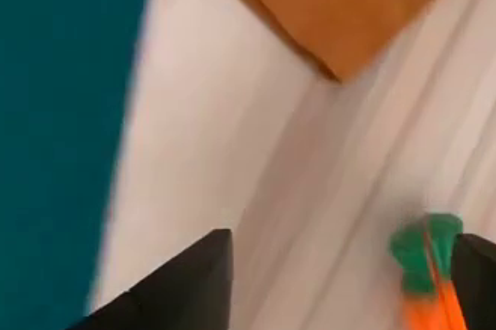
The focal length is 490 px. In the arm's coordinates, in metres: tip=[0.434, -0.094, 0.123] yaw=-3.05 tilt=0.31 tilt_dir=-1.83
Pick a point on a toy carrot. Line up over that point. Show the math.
Toy carrot: pixel (422, 241)
Going straight down, the gripper lands at: (285, 191)
Error right in the image ≈ 0.056 m
Error up in the image ≈ -0.018 m
Image right, in the arm's axes = (cos(yaw), sin(yaw)) = (cos(-3.05), sin(-3.05)) = (-0.996, -0.091)
Image up, in the arm's axes = (-sin(yaw), cos(yaw)) = (0.091, -0.996)
Move = error right * image right + error up * image up = 0.056 * (-0.996, -0.091) + (-0.018) * (0.091, -0.996) = (-0.057, 0.013) m
New position = tip + move = (0.434, -0.094) + (-0.057, 0.013) = (0.377, -0.081) m
Distance to move = sqrt((-0.057)^2 + 0.013^2) = 0.058 m
Lined up to begin with (within 0.02 m)? 0.058 >= 0.02, so no
